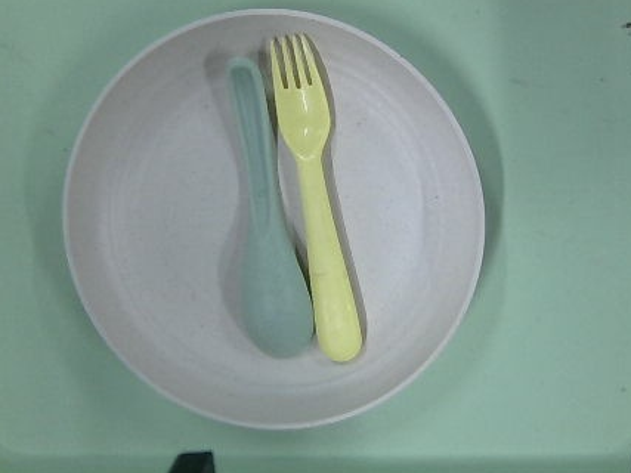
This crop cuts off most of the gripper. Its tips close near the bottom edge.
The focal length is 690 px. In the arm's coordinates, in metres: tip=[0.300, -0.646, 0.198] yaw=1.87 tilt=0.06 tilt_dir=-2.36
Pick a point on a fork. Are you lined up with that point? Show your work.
Fork: at (302, 108)
Going straight down, the gripper lands at: (404, 308)
Gap right in the image ≈ -0.047 m
Gap up in the image ≈ 0.101 m
Image right, in the arm's axes = (cos(yaw), sin(yaw)) = (cos(1.87), sin(1.87)) = (-0.295, 0.956)
Image up, in the arm's axes = (-sin(yaw), cos(yaw)) = (-0.956, -0.295)
Move = gap right × image right + gap up × image up = -0.047 × (-0.295, 0.956) + 0.101 × (-0.956, -0.295) = (-0.083, -0.075) m
New position = tip + move = (0.300, -0.646) + (-0.083, -0.075) = (0.217, -0.721) m
Length of the move = √((-0.083)² + (-0.075)²) = 0.112 m
Lined up (within 0.02 m)? 0.112 ≥ 0.02, so no
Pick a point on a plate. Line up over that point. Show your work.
Plate: at (154, 185)
Going straight down, the gripper lands at: (404, 308)
Gap right in the image ≈ -0.123 m
Gap up in the image ≈ 0.066 m
Image right, in the arm's axes = (cos(yaw), sin(yaw)) = (cos(1.87), sin(1.87)) = (-0.295, 0.956)
Image up, in the arm's axes = (-sin(yaw), cos(yaw)) = (-0.956, -0.295)
Move = gap right × image right + gap up × image up = -0.123 × (-0.295, 0.956) + 0.066 × (-0.956, -0.295) = (-0.027, -0.137) m
New position = tip + move = (0.300, -0.646) + (-0.027, -0.137) = (0.273, -0.783) m
Length of the move = √((-0.027)² + (-0.137)²) = 0.140 m
Lined up before the move (within 0.02 m)? 0.140 ≥ 0.02, so no
